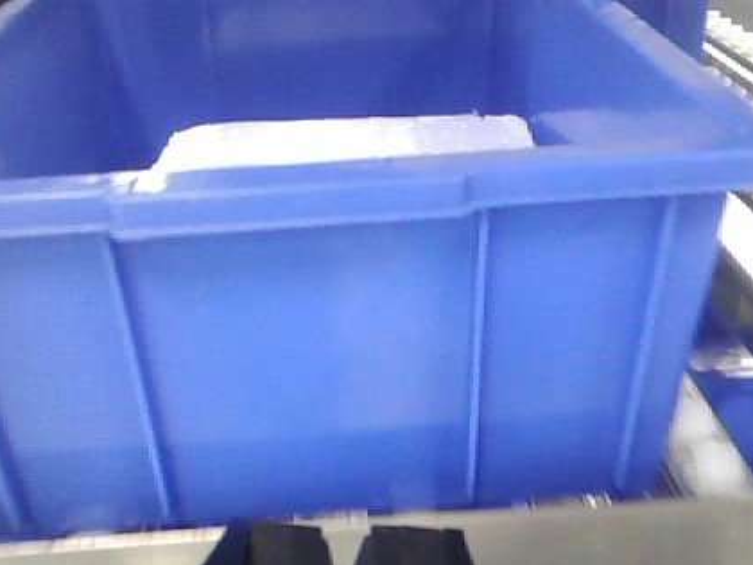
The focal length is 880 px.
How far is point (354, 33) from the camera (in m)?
0.715
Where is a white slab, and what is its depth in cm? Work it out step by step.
Location: (348, 142)
Edge pixels: (166, 150), (527, 125)
Size in the image = √((527 − 166)² + (150 − 125)²) = 362 px
Physical size ≈ 24.8 cm
Distance from the camera = focal length × physical size / size in the image = 880 × 24.8 / 362 = 60.3 cm
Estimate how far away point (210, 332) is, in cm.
35.4
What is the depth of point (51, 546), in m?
0.390
